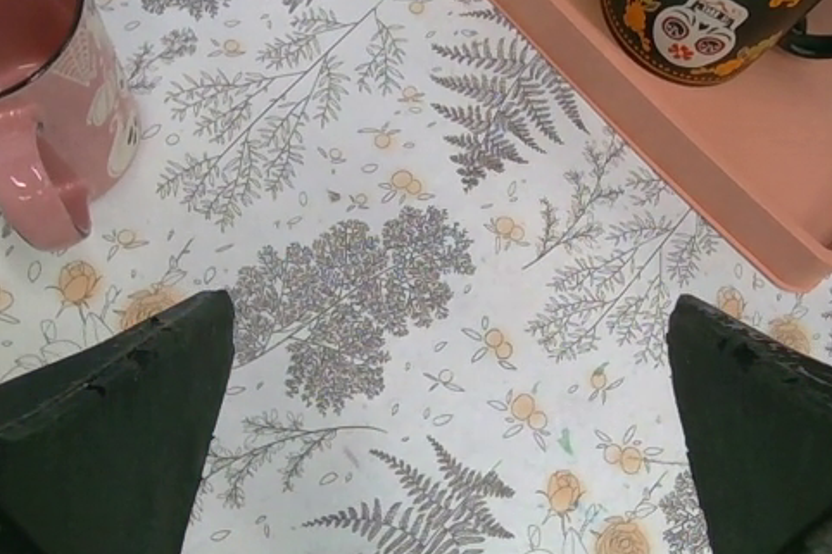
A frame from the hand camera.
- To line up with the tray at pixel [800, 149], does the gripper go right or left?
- Right.
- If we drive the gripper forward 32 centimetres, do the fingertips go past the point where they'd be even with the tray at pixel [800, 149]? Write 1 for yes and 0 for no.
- 1
